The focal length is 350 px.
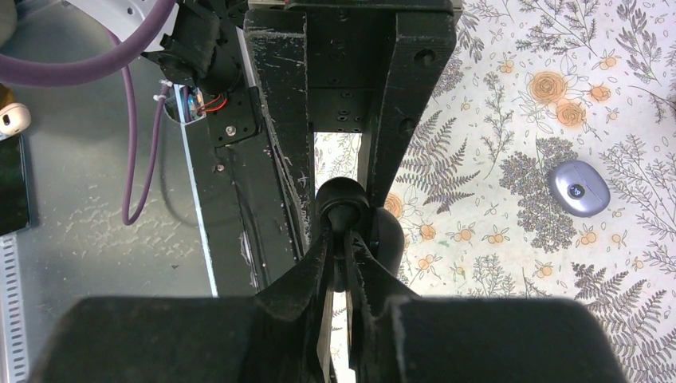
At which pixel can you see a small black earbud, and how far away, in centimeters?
(344, 215), 14.8 centimeters

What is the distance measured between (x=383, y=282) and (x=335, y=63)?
0.322 feet

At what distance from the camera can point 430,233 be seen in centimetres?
41.7

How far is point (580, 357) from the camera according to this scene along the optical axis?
0.099ft

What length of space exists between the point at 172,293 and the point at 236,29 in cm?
38.5

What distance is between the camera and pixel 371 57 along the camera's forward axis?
0.469 feet

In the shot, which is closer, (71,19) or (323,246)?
(323,246)

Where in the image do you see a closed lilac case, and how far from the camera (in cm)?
(579, 188), 36.2 cm

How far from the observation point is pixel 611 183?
379 mm

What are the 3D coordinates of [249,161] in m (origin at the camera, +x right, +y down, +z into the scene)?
(-0.128, -0.047, 0.478)

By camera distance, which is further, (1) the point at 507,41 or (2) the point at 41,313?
(2) the point at 41,313

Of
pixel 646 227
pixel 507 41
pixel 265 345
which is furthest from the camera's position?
pixel 507 41

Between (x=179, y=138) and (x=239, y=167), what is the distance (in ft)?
0.36

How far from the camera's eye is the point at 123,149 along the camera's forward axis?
1.736 feet

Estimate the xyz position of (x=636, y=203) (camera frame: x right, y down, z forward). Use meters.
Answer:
(0.322, 0.009, 0.372)

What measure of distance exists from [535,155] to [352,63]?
336mm

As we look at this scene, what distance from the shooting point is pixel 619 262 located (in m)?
0.37

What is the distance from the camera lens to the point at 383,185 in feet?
0.54

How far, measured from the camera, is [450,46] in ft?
0.40
